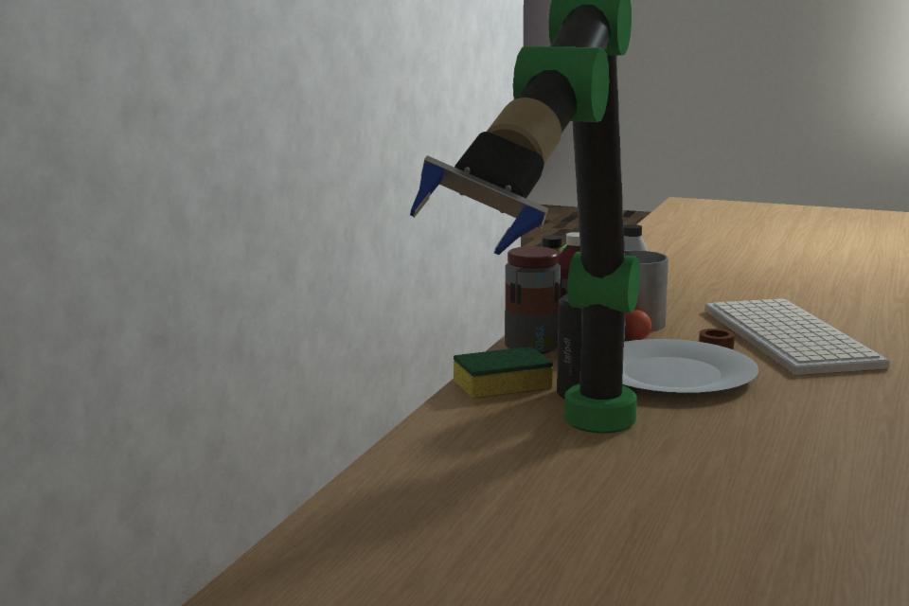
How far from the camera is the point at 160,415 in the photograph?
5.063 feet

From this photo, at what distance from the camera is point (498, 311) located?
2.774 m

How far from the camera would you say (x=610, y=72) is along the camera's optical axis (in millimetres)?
1172

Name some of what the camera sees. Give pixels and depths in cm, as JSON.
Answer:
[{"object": "keyboard", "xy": [795, 337], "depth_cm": 161.7}]

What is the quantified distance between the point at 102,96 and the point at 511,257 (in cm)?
55.3

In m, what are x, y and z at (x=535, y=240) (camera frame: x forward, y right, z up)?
(5.548, 0.377, 0.289)

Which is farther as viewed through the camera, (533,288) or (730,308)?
(730,308)

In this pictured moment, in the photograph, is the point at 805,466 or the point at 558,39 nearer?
the point at 558,39

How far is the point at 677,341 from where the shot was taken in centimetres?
161.2

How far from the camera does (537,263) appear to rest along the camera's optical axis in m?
1.566

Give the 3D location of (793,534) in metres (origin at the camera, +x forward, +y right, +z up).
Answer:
(1.092, 0.310, -0.212)

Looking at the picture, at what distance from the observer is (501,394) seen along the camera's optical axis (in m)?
1.451

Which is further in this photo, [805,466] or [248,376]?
[248,376]

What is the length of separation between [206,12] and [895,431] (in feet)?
3.259

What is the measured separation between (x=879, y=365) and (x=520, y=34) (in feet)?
4.723

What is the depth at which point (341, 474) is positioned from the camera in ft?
4.020

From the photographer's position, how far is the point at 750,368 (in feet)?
4.929

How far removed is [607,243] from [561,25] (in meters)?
0.247
